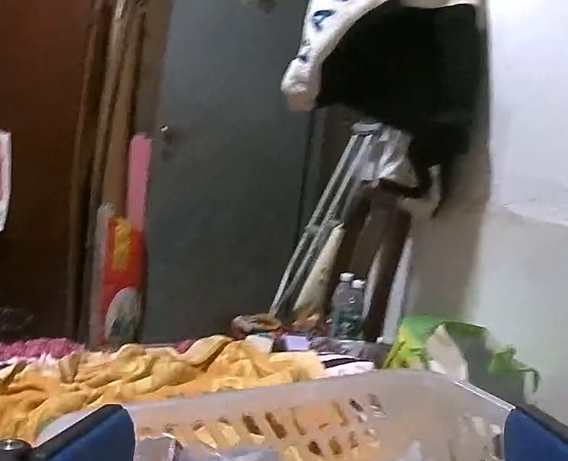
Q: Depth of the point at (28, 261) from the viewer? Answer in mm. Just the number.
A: 2240
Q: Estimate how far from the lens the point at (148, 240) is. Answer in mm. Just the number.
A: 2675
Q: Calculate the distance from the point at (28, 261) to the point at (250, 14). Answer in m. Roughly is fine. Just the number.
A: 1.52
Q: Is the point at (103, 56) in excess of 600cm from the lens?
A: no
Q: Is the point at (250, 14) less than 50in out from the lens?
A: no
